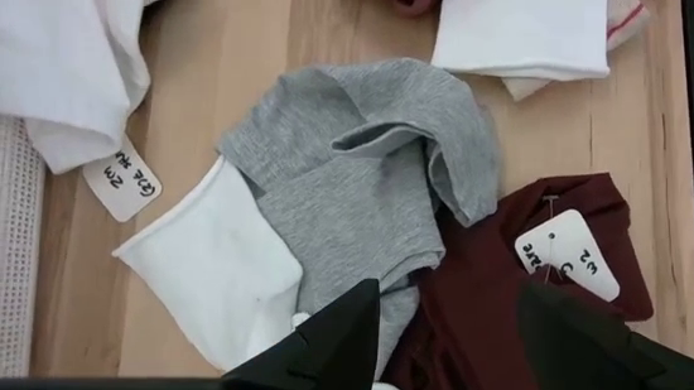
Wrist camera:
[request] Seen from the camera, would moving rightward make the gripper's sideways miss of the small tag @ 123,183 worse?
[reply] yes
[request] In standard image coordinates, is the x value of the small tag @ 123,183 greater than half the image width?
[reply] no
